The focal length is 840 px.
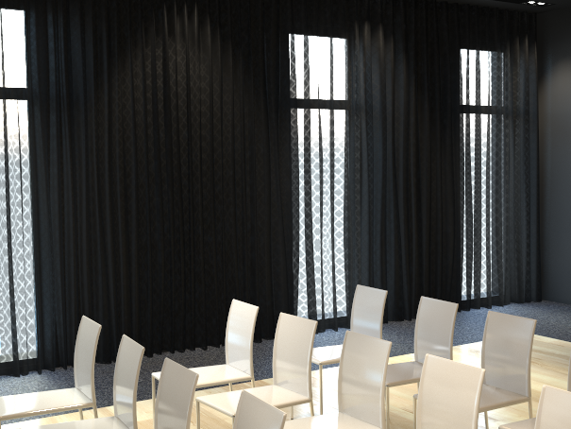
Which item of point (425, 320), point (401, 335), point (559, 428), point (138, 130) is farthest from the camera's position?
point (401, 335)

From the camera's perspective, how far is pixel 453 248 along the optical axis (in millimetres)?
9164

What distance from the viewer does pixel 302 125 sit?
8202 millimetres

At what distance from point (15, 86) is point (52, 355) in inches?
87.3

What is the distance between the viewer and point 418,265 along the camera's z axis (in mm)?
8947

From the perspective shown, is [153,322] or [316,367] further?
[153,322]

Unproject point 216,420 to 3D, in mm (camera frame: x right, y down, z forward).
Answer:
(-462, 1388, 5718)

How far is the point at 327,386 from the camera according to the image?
649cm

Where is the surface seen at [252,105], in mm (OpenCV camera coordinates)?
(-305, -1022, 7905)

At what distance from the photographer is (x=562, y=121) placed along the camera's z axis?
32.0 ft

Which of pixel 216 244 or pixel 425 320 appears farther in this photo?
pixel 216 244

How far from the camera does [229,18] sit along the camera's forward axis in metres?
7.80

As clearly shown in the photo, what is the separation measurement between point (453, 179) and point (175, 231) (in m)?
3.24

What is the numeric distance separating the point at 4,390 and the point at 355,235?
3635 mm

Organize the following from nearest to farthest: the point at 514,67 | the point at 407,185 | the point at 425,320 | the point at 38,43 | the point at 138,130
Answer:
the point at 425,320 → the point at 38,43 → the point at 138,130 → the point at 407,185 → the point at 514,67

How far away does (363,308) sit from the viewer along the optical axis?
5.72 m

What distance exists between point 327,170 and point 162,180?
175 centimetres

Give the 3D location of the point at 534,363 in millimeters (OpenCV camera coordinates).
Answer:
(2119, 1267, 6978)

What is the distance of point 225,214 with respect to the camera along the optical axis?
800cm

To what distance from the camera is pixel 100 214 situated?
726 centimetres

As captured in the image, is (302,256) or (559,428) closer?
(559,428)

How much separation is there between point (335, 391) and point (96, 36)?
11.9 feet

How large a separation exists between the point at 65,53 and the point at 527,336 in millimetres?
4559
